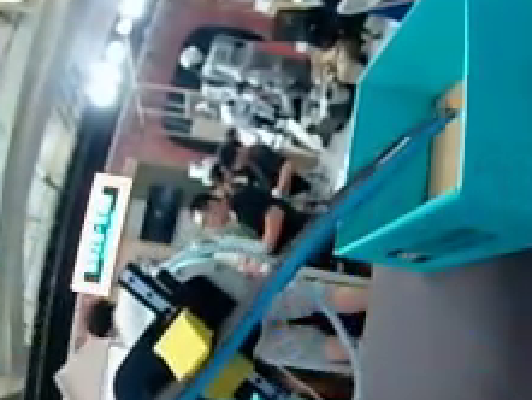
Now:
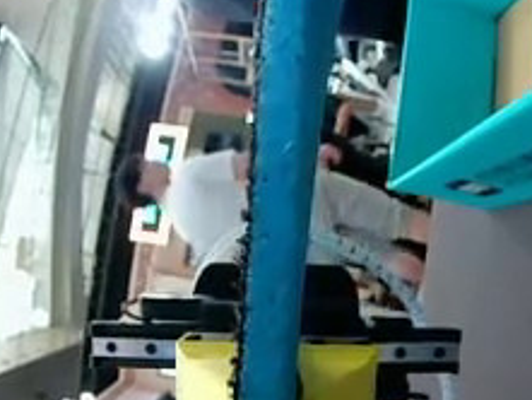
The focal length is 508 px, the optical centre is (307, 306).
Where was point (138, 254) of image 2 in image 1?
[79, 304]
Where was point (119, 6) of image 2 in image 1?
[70, 52]
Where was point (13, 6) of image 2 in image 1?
out of view
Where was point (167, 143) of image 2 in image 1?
[110, 193]
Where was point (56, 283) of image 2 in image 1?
out of view
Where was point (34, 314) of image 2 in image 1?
out of view
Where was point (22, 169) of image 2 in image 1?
out of view
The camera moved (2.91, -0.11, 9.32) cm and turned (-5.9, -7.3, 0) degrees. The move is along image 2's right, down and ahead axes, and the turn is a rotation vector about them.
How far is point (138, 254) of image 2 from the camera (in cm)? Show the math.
Match in image 1: (79, 304)
Lens distortion: too large to triangulate
Depth by eye ≈ 700.4 cm
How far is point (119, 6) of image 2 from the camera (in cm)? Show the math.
Match in image 1: (70, 52)
Lens distortion: too large to triangulate
Depth by eye ≈ 549.7 cm
